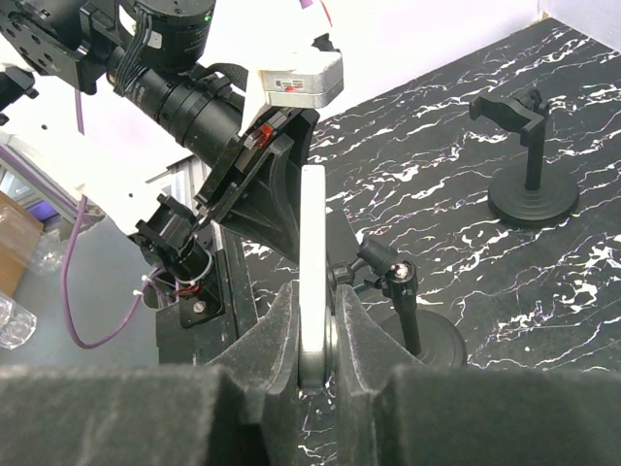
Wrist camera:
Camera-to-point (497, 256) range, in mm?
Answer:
524 mm
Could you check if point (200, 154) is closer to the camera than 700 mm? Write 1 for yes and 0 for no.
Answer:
1
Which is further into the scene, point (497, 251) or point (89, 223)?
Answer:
Point (89, 223)
